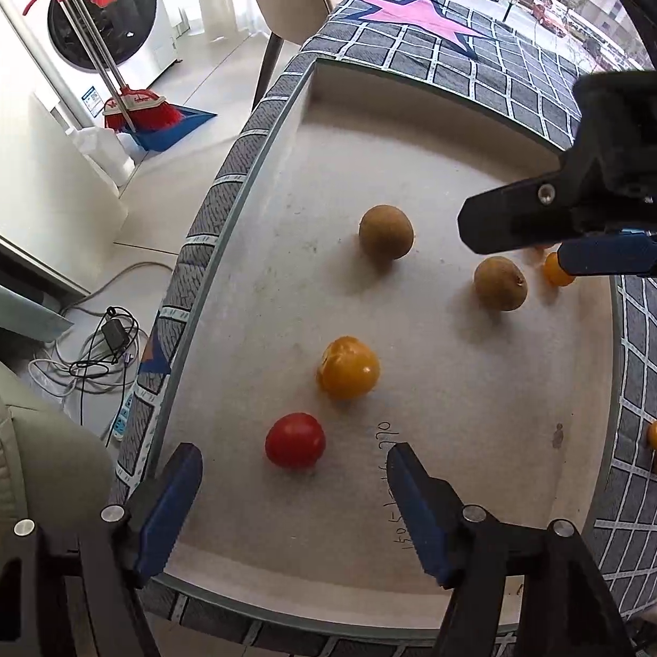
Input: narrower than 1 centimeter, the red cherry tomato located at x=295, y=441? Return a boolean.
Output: false
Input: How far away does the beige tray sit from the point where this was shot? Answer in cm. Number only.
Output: 14.1
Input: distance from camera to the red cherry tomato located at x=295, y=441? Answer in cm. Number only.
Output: 12.1
